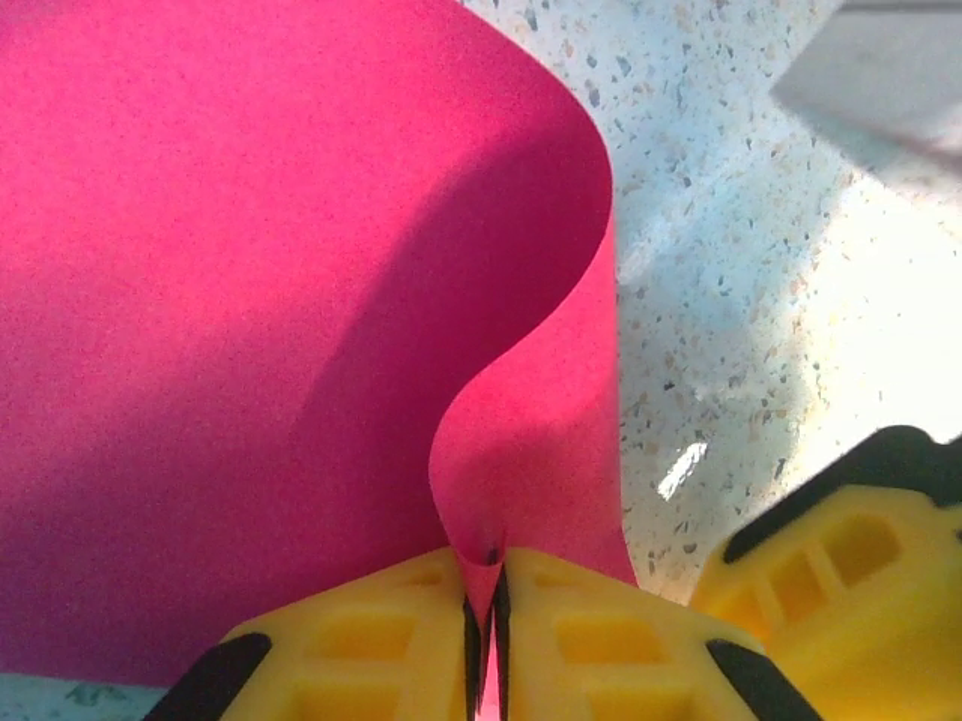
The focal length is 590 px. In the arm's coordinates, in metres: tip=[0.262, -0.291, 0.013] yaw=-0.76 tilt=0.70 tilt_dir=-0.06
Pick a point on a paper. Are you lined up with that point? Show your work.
Paper: at (308, 274)
Spot straight below the gripper: (471, 563)
Error right in the image ≈ -0.026 m
Error up in the image ≈ 0.047 m
Image right, in the arm's axes = (cos(yaw), sin(yaw)) = (cos(-0.76), sin(-0.76)) = (0.725, -0.689)
Image up, in the arm's axes = (-sin(yaw), cos(yaw)) = (0.689, 0.725)
Move = error right * image right + error up * image up = -0.026 * (0.725, -0.689) + 0.047 * (0.689, 0.725) = (0.014, 0.052) m
Goal = tip + move = (0.262, -0.291) + (0.014, 0.052) = (0.276, -0.239) m
Distance to move = sqrt(0.014^2 + 0.052^2) = 0.054 m
Lined up (within 0.02 m)? 0.054 >= 0.02, so no
